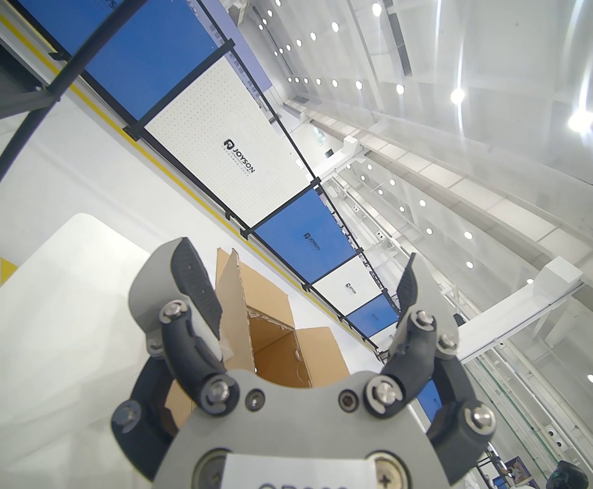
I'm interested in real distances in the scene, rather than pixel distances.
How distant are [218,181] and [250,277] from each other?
2.117 meters

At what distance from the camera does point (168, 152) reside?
209.2cm

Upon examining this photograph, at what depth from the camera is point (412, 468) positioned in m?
0.065

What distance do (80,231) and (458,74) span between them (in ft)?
28.131

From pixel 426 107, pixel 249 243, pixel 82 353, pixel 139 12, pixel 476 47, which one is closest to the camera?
pixel 82 353

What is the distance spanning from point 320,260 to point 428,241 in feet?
26.049

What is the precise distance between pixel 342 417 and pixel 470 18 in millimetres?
8071

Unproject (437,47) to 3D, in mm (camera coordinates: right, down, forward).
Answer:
(3722, -5499, 5689)

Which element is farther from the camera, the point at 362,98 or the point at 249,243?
the point at 362,98

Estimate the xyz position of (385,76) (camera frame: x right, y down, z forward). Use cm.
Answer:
(288.9, -593.0, 751.7)

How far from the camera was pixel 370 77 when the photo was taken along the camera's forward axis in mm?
7995

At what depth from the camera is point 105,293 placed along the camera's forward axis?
402mm

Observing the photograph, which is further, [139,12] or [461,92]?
[461,92]

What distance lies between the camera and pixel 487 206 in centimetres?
698.6

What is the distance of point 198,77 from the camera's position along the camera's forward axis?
5.952 ft

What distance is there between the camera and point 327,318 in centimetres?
397.7

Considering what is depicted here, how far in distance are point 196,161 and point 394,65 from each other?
8.079 meters

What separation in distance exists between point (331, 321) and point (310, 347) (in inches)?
144.28

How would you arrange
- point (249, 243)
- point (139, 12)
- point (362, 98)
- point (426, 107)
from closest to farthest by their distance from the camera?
point (139, 12), point (249, 243), point (426, 107), point (362, 98)

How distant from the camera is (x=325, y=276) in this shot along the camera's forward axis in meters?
3.729

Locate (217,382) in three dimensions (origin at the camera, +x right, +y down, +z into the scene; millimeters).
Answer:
(-33, 52, 82)

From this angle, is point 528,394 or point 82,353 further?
point 528,394

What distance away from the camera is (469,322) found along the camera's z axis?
6.384 m
